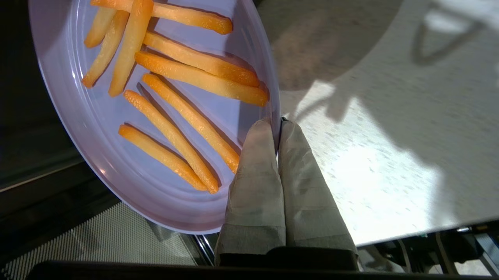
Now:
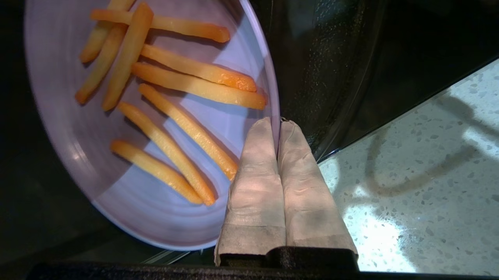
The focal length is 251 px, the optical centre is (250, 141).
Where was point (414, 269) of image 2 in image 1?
[314, 89]
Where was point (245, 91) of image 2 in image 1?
moved
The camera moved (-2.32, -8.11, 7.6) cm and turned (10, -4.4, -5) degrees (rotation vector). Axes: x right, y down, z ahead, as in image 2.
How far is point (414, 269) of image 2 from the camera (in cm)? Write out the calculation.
In image 1: (314, 89)
Lens distortion: small
Corrected for the turn = (314, 89) rotated by (-10, 4.4, 5) degrees = (336, 139)
Parallax in y = 139 − 269 = -130 px
Pixels from centre = 139 − 141 = -2 px
Depth = (focal length × move down − pixels from centre × move ahead) ÷ parallax = (251 × (-8.11) − (-2) × 7.6) ÷ (-130) = (-2035.61 − (-15.2)) ÷ (-130) = -2020.41 ÷ (-130) = 15.5 cm
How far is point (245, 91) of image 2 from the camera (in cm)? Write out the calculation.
In image 1: it moved, so can't triangulate
Depth ≈ 13.6 cm
